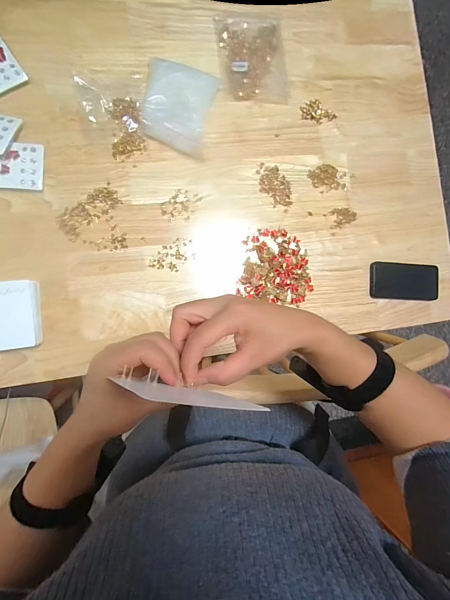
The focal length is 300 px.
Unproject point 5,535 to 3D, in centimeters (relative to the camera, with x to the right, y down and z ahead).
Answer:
(-19.8, 21.2, 26.9)

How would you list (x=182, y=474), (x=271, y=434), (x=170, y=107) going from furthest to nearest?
1. (x=170, y=107)
2. (x=271, y=434)
3. (x=182, y=474)

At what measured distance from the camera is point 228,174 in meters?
0.579

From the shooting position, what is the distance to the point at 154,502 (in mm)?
241

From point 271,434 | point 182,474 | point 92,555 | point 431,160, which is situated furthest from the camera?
point 431,160

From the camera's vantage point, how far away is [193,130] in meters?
0.548

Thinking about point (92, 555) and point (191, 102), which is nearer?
point (92, 555)

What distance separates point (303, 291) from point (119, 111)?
483 mm

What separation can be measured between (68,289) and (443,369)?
1692 mm

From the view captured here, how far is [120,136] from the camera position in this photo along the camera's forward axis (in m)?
0.552

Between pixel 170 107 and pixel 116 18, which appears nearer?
pixel 170 107

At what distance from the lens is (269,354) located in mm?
259

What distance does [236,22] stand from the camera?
1.982 ft

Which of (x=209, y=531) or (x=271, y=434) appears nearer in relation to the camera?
(x=209, y=531)

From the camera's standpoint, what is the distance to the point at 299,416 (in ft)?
1.486

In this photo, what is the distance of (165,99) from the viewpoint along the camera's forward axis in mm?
530

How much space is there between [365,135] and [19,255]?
71.7cm

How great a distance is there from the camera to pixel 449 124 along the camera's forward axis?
5.318 ft

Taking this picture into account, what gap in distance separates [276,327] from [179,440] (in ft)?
0.699

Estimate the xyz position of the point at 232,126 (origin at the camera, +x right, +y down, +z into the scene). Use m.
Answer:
(0.015, -0.341, 0.586)

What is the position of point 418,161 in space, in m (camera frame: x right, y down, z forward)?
(0.422, -0.302, 0.649)

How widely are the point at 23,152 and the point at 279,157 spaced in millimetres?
469

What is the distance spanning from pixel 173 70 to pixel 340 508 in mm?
668
